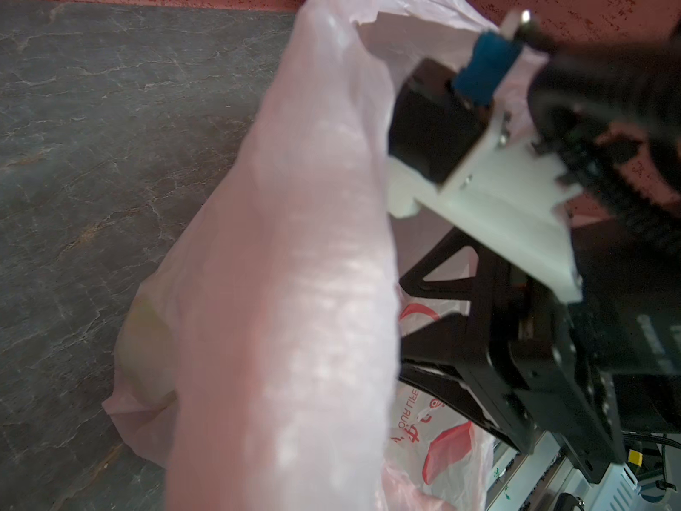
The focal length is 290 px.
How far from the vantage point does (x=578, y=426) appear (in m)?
0.11

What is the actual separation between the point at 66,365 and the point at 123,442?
73mm

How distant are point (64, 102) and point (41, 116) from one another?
29 mm

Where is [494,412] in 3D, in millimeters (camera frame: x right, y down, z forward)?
(61, 59, 122)

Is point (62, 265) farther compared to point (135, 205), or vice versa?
point (135, 205)

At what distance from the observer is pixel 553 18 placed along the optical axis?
56.5 centimetres

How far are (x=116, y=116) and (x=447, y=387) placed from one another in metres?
0.42

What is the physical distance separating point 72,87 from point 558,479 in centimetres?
68.0

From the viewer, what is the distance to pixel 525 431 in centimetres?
12.5

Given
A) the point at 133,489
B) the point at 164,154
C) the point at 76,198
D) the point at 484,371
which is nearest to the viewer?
the point at 484,371

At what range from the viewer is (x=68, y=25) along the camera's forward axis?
33.8 centimetres

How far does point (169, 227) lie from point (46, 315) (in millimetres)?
120

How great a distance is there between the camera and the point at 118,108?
1.035ft

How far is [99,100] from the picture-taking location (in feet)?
1.02

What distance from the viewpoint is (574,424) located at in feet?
0.37

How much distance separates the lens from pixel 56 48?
12.48 inches

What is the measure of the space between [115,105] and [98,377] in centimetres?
28.9

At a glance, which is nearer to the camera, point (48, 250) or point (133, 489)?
point (133, 489)

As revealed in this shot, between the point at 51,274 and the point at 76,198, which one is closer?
the point at 51,274

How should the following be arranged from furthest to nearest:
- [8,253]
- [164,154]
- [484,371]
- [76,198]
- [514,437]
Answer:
[164,154], [76,198], [8,253], [514,437], [484,371]

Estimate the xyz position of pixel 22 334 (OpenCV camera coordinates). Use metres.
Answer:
(-0.251, 0.058, 0.201)

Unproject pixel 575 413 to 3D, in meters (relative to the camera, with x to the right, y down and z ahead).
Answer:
(0.079, 0.050, 0.107)

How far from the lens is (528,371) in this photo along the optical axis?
0.10 m
